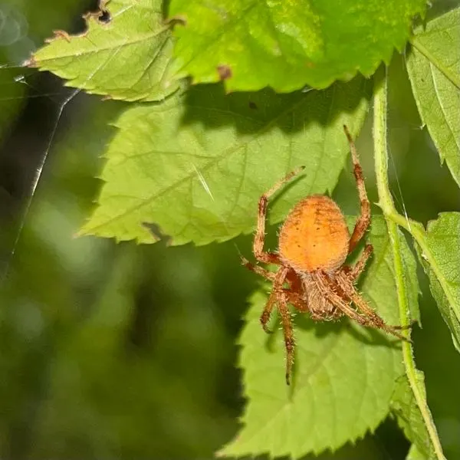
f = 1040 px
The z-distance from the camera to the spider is 13.6cm.
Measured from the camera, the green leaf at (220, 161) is 11.9cm away.
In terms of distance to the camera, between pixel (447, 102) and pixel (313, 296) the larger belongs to pixel (313, 296).
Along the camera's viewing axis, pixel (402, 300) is 12.2cm out.
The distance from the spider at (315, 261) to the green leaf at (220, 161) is 2.4cm.
